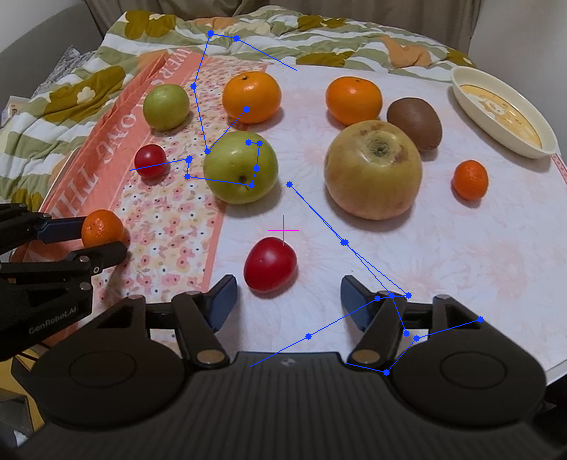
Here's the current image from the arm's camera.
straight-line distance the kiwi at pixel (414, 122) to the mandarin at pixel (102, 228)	10.8 inches.
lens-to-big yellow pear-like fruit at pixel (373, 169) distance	6.0 inches.
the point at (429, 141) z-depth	8.3 inches.
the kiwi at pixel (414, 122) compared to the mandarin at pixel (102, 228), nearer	The mandarin.
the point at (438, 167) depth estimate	8.8 inches.
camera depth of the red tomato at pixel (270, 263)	6.0 inches.
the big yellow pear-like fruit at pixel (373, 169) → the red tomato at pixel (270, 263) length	3.3 inches.
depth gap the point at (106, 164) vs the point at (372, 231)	1.8 inches.
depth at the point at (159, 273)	6.8 inches.
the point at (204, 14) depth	39.8 inches.
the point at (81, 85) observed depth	24.6 inches.
